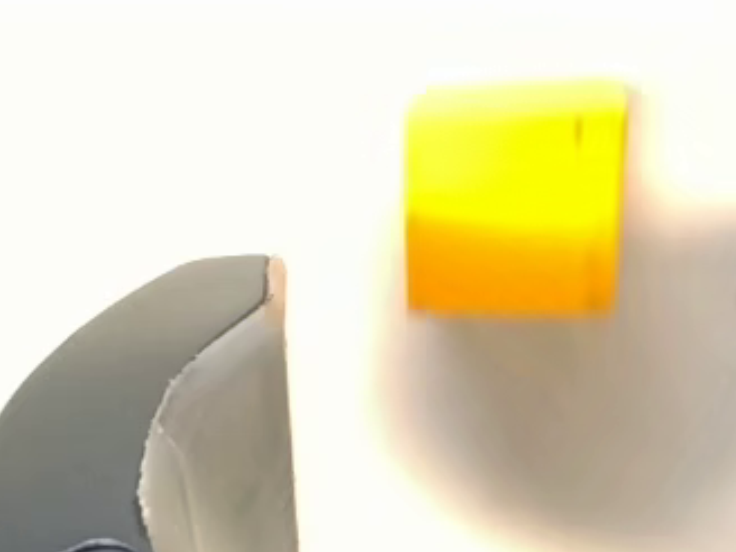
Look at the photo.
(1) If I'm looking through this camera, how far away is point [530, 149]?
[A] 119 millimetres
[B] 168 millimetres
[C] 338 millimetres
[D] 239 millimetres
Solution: [B]
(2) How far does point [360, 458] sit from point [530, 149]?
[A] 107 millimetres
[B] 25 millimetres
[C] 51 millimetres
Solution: [A]
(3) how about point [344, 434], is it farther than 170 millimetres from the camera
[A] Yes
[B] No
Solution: [A]
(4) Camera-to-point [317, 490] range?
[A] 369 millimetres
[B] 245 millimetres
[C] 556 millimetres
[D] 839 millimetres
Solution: [B]
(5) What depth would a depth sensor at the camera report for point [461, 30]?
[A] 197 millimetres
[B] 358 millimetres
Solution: [A]
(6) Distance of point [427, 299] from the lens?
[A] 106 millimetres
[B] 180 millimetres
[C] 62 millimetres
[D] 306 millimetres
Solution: [B]
